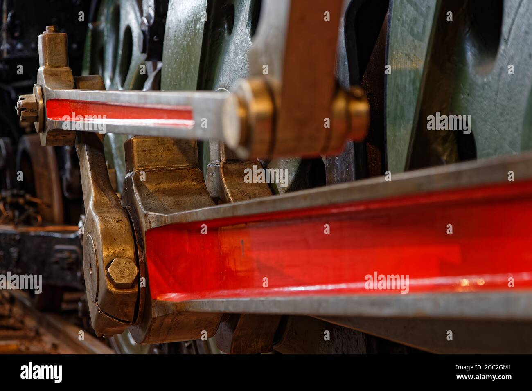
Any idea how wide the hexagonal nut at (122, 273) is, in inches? 2.6 in
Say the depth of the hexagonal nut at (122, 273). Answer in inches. 86.9 in
